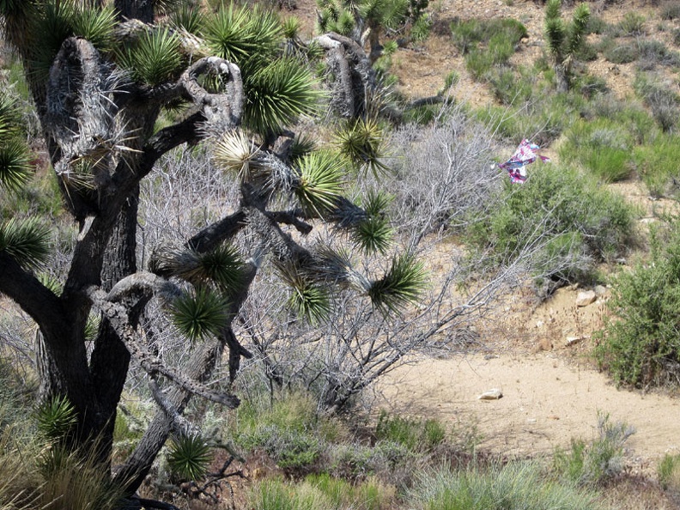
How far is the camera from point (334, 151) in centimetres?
387

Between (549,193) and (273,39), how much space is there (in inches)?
347

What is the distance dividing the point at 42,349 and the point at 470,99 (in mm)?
18043

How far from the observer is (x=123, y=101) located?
3.61 m

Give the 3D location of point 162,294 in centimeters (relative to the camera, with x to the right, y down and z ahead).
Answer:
(-79, 17, 344)

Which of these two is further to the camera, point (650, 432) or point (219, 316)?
point (650, 432)

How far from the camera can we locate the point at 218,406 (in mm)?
7059

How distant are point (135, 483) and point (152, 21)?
2678mm

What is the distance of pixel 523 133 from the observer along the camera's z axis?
15680 millimetres

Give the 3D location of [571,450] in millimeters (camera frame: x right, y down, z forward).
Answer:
(2252, 1901, 7559)

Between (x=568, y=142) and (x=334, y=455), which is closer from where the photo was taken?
(x=334, y=455)

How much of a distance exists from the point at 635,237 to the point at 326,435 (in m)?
7.41

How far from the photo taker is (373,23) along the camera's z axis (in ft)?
55.2

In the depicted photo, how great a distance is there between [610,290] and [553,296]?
99 cm

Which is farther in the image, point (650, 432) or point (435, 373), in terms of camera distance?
point (435, 373)

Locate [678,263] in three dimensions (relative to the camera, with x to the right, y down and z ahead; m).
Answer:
(4.03, 0.10, 9.23)

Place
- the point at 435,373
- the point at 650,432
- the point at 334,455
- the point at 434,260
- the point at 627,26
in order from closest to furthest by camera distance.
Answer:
the point at 334,455 → the point at 650,432 → the point at 435,373 → the point at 434,260 → the point at 627,26

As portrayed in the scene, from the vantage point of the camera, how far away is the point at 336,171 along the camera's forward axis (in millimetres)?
3541

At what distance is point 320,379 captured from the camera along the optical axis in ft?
25.2

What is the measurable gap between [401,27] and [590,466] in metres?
16.1

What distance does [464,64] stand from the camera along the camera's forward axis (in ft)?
77.0

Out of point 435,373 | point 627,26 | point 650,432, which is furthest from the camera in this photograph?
point 627,26

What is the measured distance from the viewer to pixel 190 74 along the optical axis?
3479mm
